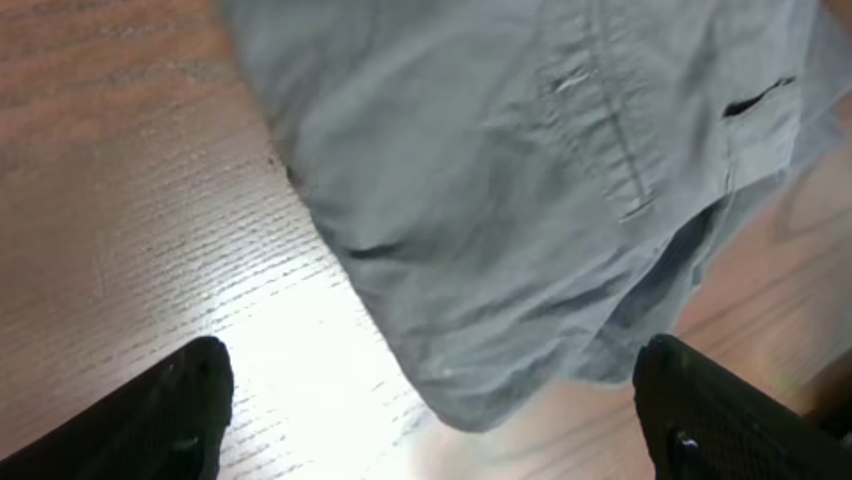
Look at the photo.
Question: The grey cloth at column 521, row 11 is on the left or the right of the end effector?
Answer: right

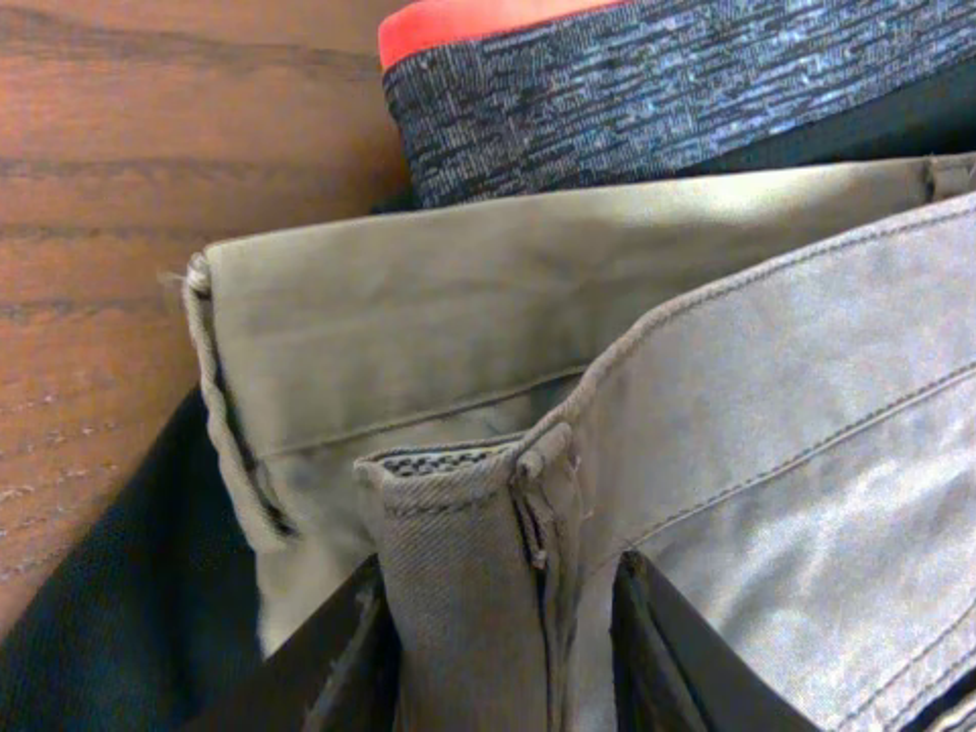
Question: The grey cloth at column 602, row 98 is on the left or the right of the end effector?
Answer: right

